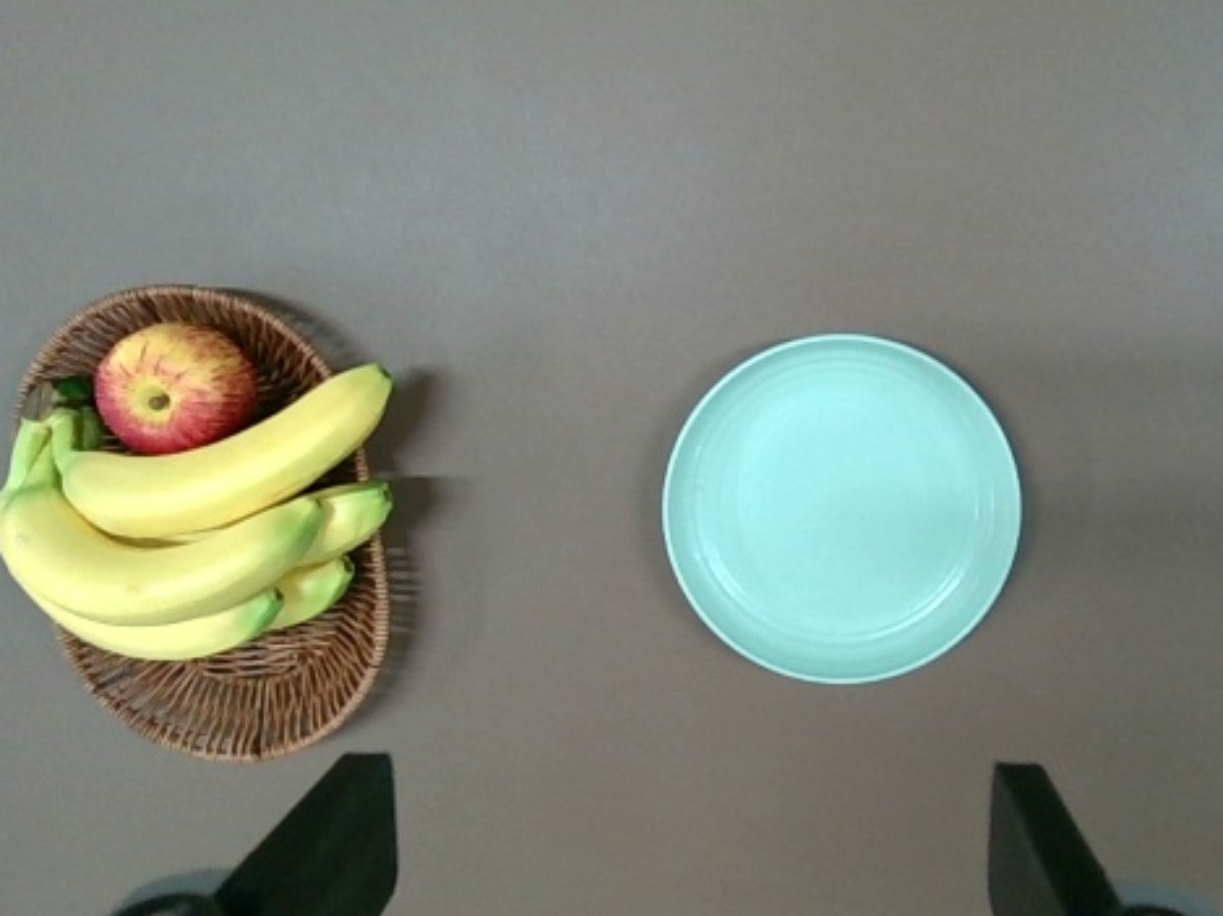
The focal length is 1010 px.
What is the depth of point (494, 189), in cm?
56.6
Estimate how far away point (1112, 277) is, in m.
0.56
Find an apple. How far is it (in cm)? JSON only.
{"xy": [173, 384], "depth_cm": 52.2}
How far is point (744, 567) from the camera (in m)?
0.59
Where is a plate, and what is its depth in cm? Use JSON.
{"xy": [840, 478], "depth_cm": 58.0}
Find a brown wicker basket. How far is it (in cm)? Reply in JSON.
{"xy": [262, 700], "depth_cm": 60.9}
